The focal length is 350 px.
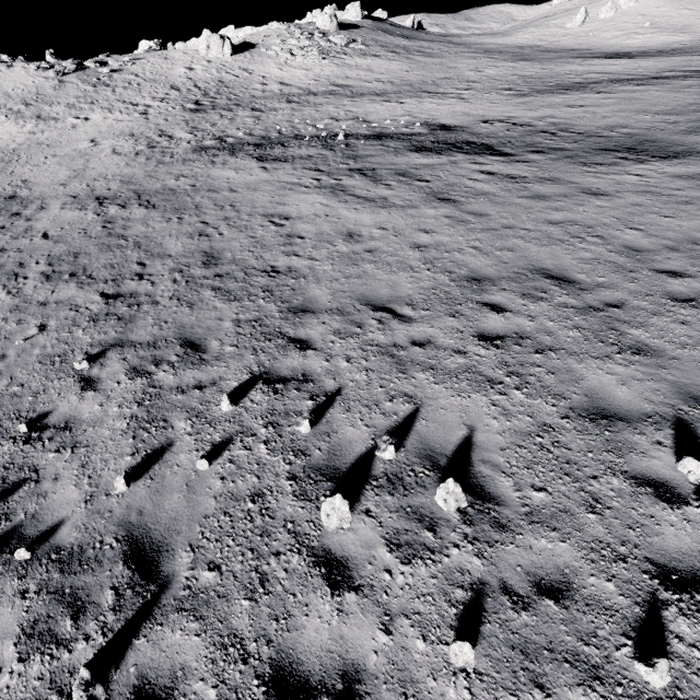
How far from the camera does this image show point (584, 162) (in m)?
13.8

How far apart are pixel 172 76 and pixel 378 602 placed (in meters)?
49.7

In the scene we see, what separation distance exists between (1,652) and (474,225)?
12.1 m

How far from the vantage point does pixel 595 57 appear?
39312 mm

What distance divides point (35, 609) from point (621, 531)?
6750 mm

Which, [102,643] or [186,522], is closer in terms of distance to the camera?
[102,643]

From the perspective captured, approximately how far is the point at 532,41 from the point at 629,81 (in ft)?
150

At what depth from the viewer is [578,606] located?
3.56 meters

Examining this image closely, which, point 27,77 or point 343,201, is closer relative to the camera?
point 343,201

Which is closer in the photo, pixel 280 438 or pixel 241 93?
pixel 280 438

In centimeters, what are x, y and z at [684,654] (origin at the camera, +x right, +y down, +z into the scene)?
(309, 282, 324)

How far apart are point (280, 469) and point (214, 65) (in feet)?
165

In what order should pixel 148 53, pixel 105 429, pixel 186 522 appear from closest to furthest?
pixel 186 522, pixel 105 429, pixel 148 53

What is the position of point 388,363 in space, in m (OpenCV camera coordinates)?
(0.71, 0.25, 6.42)

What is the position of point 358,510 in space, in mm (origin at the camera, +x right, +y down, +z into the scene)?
(105, 2051, 4480)

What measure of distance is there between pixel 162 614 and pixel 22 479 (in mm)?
3331

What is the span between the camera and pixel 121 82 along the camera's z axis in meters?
35.4

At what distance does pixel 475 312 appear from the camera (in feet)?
24.1

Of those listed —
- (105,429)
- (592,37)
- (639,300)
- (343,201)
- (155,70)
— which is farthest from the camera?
(592,37)

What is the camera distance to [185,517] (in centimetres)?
460

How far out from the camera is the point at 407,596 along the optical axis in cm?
375

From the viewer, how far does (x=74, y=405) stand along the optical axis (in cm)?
630

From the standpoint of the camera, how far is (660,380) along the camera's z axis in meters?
5.62
